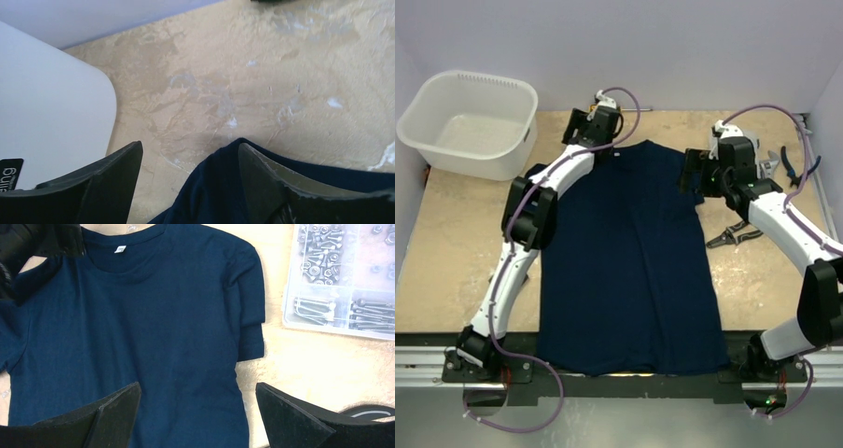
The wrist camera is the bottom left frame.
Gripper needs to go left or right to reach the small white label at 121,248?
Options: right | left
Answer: left
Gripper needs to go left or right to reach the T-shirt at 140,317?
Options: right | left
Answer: left
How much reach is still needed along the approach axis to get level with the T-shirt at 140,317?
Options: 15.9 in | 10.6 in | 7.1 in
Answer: 7.1 in
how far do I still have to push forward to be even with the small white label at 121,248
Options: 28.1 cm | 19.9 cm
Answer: 28.1 cm
